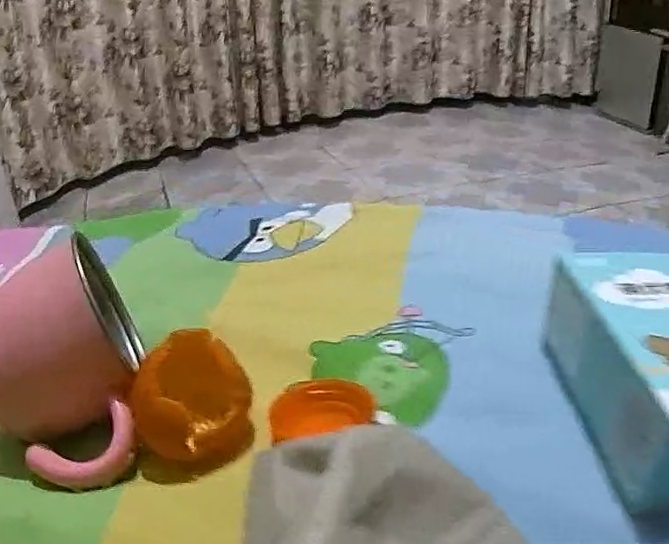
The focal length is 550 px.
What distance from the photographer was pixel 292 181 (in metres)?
1.81

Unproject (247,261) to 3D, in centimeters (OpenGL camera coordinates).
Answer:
(-5.1, 0.7, -31.9)

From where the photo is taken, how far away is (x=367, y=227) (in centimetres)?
34.0

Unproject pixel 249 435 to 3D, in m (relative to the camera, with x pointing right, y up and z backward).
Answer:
(-0.034, -0.062, -0.204)

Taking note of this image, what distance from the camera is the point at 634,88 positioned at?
2.27 meters

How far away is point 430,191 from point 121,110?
4.158 feet

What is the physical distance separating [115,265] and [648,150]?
2269mm

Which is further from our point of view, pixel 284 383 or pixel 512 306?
pixel 512 306

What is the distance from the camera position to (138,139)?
2089 millimetres

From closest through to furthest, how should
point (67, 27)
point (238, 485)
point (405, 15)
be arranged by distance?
1. point (238, 485)
2. point (67, 27)
3. point (405, 15)

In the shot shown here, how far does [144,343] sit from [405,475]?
166 mm

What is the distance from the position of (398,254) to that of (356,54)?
216.6 cm

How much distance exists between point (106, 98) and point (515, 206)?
5.148 feet

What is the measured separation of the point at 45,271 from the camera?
0.20m

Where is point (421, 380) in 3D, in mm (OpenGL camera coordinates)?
(36, -45, -220)

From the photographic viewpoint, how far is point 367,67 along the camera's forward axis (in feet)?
7.59

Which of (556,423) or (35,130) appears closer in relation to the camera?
(556,423)

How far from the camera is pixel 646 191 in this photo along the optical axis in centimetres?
161.5

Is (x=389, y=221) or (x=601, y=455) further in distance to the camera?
(x=389, y=221)

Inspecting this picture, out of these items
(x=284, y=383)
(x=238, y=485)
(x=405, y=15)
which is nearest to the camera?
(x=238, y=485)

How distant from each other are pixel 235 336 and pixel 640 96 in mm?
2637

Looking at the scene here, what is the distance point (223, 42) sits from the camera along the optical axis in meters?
2.01

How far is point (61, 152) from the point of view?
196.3 cm
